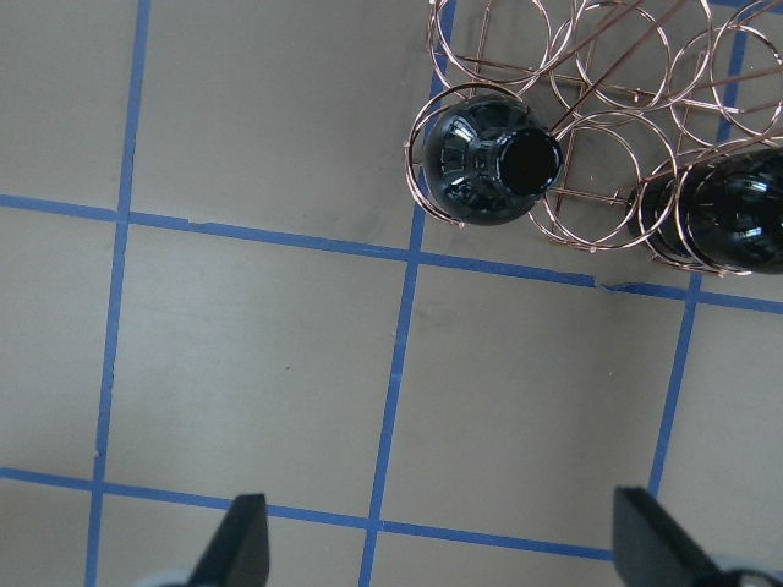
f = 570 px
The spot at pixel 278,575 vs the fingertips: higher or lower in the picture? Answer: Lower.
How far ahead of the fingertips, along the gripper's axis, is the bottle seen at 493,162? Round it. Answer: 3 in.
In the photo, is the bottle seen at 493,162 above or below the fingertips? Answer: Above.
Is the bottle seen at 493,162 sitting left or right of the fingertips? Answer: Right.
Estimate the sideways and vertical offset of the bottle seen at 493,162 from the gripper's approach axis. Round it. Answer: Right 1 in / up 4 in.
